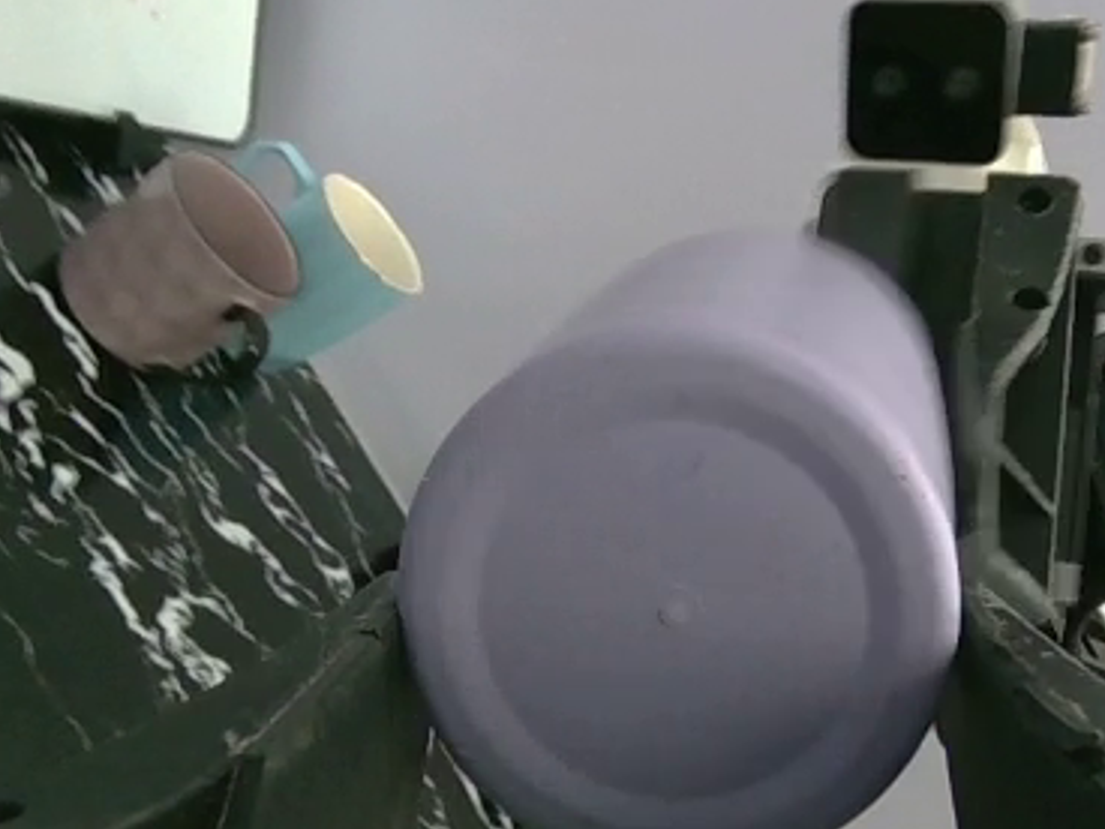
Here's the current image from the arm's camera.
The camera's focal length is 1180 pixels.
Would panning the wrist camera slightly left bring the light blue cup at column 355, row 253 nearer the image centre? Answer: yes
Starting at the dusty mauve cup at column 181, row 271 in the picture, which direction, right or left, leads horizontally to the light blue cup at column 355, row 253? Answer: right
If the photo were rotated a quarter turn clockwise, would the dusty mauve cup at column 181, row 271 end up nearer the top or bottom? Answer: top
